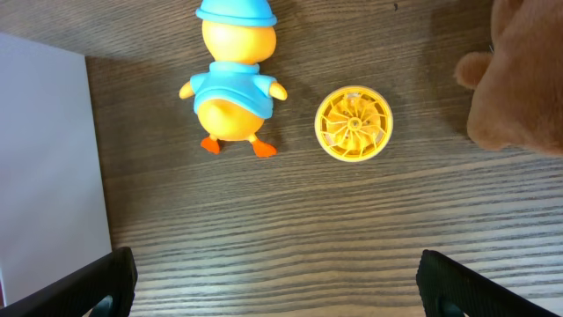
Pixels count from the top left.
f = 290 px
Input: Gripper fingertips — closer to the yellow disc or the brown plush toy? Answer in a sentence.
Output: Among the yellow disc and the brown plush toy, the end effector's fingertips are closer to the yellow disc.
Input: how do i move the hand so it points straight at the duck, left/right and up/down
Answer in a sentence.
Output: To center the duck on the tool axis, the gripper moves 2.9 centimeters to the left and 3.2 centimeters up.
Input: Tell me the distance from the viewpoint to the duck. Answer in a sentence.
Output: Seen from the camera, the duck lies at a depth of 18.7 centimeters.
